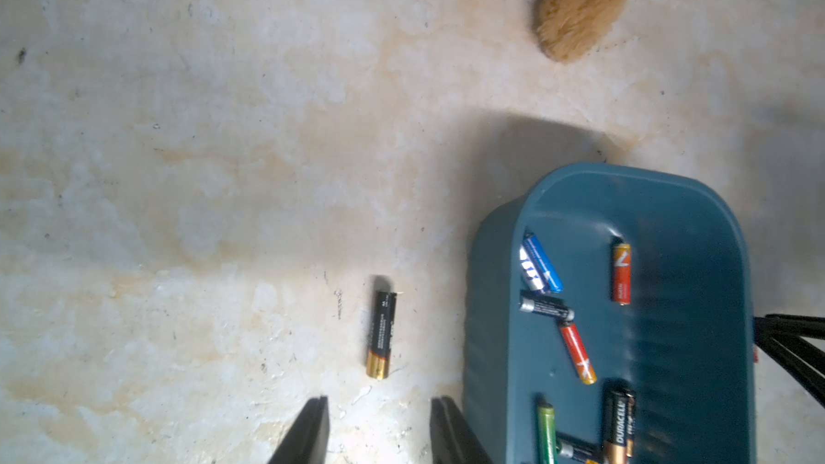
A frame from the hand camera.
How much more must the gripper move forward for its fingers to be level with the teal storage box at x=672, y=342? In centimetres, please. 10.1 cm.
Fingertips: closer than 8.7 cm to the green battery at x=543, y=409? No.
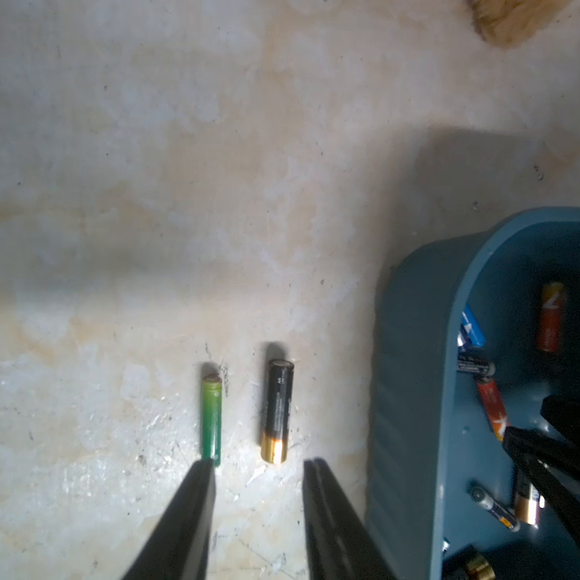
How much more must the gripper move forward for its fingers to be level with the orange battery at x=554, y=291? In centimetres, please. 12.4 cm.
Fingertips: closer than 4 cm to the green battery at x=212, y=381? No.
